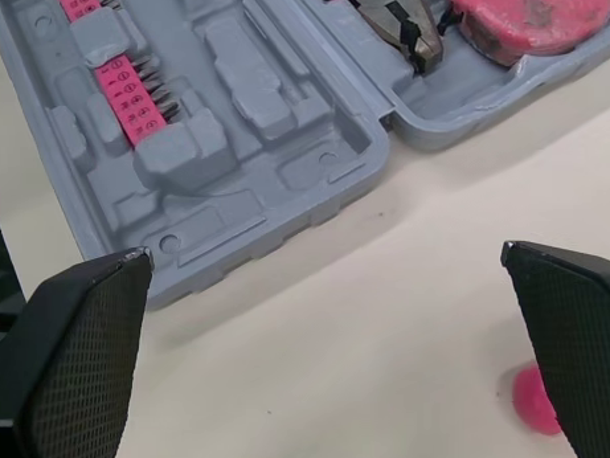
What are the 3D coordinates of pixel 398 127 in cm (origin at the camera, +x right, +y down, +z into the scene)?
(3.6, -3.9, 20.4)

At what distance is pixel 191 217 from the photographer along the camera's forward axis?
194mm

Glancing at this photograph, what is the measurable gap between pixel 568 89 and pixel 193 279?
0.169 m

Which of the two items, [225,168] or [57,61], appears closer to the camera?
[225,168]

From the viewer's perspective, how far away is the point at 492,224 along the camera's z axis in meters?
0.194

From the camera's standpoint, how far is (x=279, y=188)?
19.6 cm

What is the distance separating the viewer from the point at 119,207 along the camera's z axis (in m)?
0.199

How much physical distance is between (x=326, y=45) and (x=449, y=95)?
0.177ft

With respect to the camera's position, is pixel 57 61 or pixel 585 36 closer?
pixel 585 36

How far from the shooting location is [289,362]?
0.586 feet

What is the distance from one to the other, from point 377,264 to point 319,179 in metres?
0.039

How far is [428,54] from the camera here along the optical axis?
0.207 metres

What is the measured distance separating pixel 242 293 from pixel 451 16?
5.68 inches

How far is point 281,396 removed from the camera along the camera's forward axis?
175 millimetres

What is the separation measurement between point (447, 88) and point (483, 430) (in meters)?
0.128

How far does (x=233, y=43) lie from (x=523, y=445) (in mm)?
185

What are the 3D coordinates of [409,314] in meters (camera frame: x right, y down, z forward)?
(0.036, 0.030, 0.183)

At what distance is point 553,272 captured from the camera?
87 millimetres

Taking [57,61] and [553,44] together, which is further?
[57,61]

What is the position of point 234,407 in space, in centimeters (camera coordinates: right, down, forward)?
(-2.4, 5.9, 17.4)

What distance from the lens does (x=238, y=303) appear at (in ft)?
0.613
